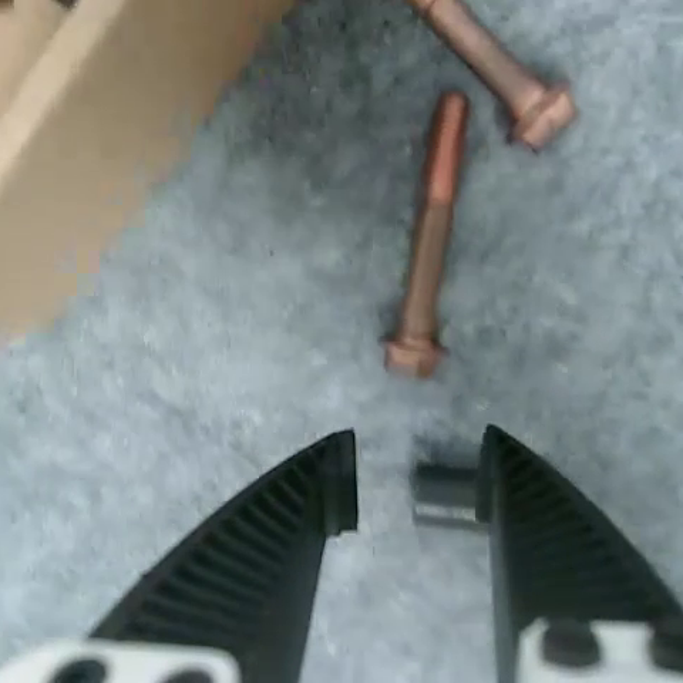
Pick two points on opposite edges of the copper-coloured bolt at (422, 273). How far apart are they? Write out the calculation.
Real span ≈ 7.6 cm
Edges: (411, 375), (442, 92)
Span in the image = √((442 - 411)² + (375 - 92)²) = 285 px
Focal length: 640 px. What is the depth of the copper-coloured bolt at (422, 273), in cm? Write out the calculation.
Distance from the camera = focal length × real span / span in the image = 640 × 7.6 / 285 = 17.1 cm
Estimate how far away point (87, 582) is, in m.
0.221
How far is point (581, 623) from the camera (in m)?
0.078
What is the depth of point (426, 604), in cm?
21.0
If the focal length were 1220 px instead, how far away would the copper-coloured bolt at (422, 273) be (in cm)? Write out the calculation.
Distance from the camera = focal length × real span / span in the image = 1220 × 7.6 / 285 = 32.5 cm
